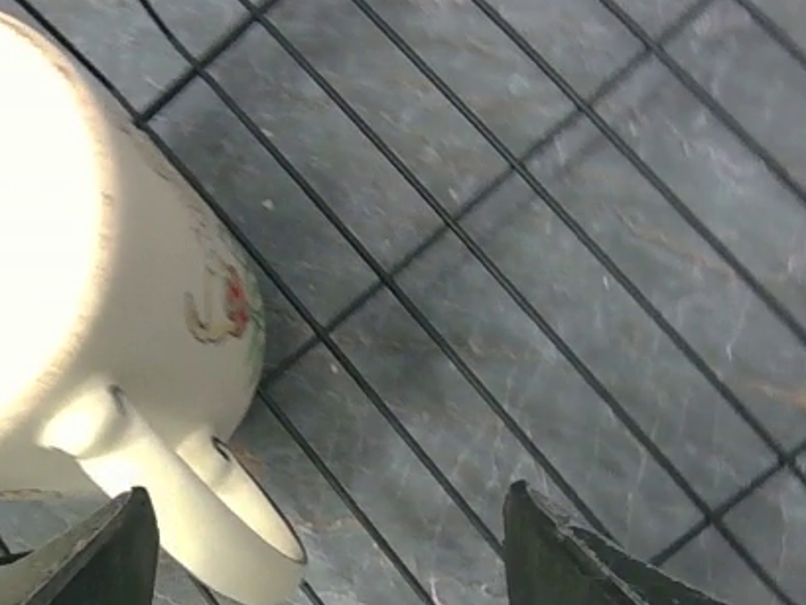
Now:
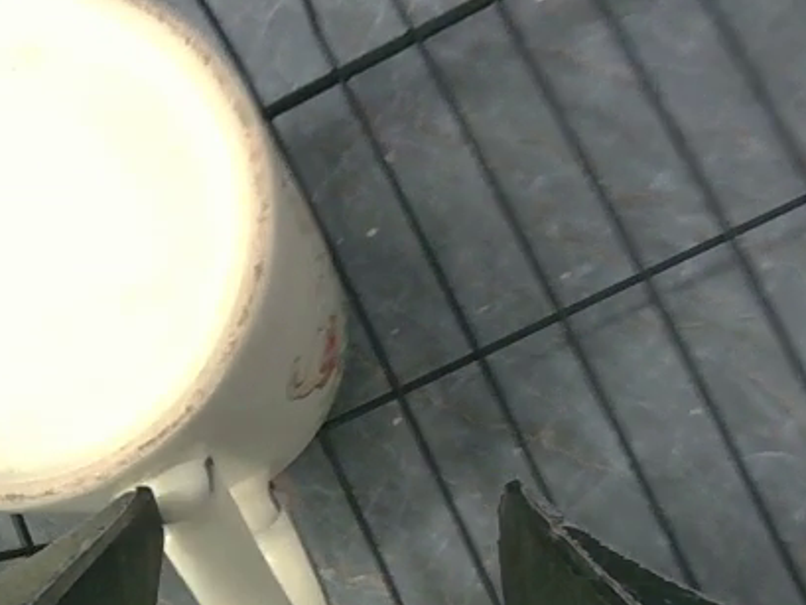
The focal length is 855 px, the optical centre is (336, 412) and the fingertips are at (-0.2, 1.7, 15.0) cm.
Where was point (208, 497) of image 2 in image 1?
[121, 421]
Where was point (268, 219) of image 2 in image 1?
[109, 155]
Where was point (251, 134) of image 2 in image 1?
[76, 83]
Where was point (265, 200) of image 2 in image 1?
[101, 138]
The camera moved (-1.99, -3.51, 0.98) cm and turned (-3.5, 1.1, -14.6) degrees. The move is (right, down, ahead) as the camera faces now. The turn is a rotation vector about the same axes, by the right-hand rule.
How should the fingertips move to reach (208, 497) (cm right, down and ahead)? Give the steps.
In image 1: (121, 421)
Lens distortion: small
Without the rotation = (121, 421) rotated by (3.5, -1.1, 14.6) degrees = (114, 312)
Parallax in y = 312 - 497 = -185 px
Pixels from centre = 312 - 412 = -100 px
Depth = (focal length * move down - pixels from centre * move ahead) / parallax = (855 * (-3.51) - (-100) * 0.98) / (-185) = (-3001.05 - (-98)) / (-185) = -2903.05 / (-185) = 15.7 cm
Right of the camera = (x - centre x) * depth / focal length = (208 - 336) * 15.7 / 855 = -2.4 cm
Down from the camera = (y - centre y) * depth / focal length = (497 - 412) * 15.7 / 855 = 1.6 cm
From the fingertips = (right, down, depth) - fingertips = (-2.4, 1.6, 15.7) - (-0.2, 1.7, 15.0) = (-2.2, -0.1, 0.7) cm
Between the fingers? maybe
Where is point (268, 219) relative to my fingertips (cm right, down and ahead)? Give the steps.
In image 1: (109, 155)
Lens distortion: small
Without the rotation = (109, 155) rotated by (3.5, -1.1, 14.6) degrees = (167, 43)
Parallax in y = 43 - 219 = -176 px
Pixels from centre = 43 - 412 = -369 px
Depth = (focal length * move down - pixels from centre * move ahead) / parallax = (855 * (-3.51) - (-369) * 0.98) / (-176) = (-3001.05 - (-361.62)) / (-176) = -2639.43 / (-176) = 15.0 cm
Right of the camera = (x - centre x) * depth / focal length = (268 - 336) * 15.0 / 855 = -1.2 cm
Down from the camera = (y - centre y) * depth / focal length = (219 - 412) * 15.0 / 855 = -3.4 cm
From the fingertips = (right, down, depth) - fingertips = (-1.2, -3.4, 15.0) - (-0.2, 1.7, 15.0) = (-1.0, -5.1, 0.0) cm
Between the fingers? no
